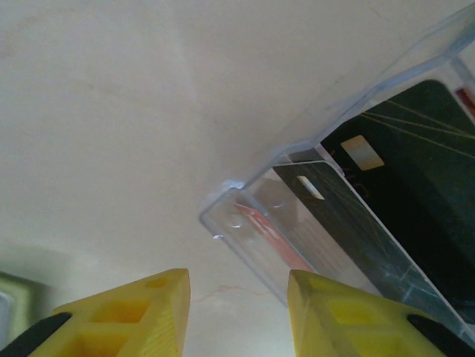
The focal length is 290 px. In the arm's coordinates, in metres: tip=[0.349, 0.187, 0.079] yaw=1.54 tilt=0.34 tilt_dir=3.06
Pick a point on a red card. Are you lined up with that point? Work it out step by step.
Red card: at (271, 231)
Spot straight below the gripper: (237, 227)
Offset right in the image: about 0.018 m
Offset up in the image: about -0.001 m
Image right, in the arm's axes = (cos(yaw), sin(yaw)) = (cos(1.54), sin(1.54)) = (0.031, 1.000)
Image up, in the arm's axes = (-sin(yaw), cos(yaw)) = (-1.000, 0.031)
Move = offset right * image right + offset up * image up = 0.018 * (0.031, 1.000) + (-0.001) * (-1.000, 0.031) = (0.002, 0.018) m
Goal = tip + move = (0.349, 0.187) + (0.002, 0.018) = (0.351, 0.205) m
Distance to move = sqrt(0.002^2 + 0.018^2) = 0.018 m
Lined up (within 0.02 m)? 0.018 < 0.02, so yes
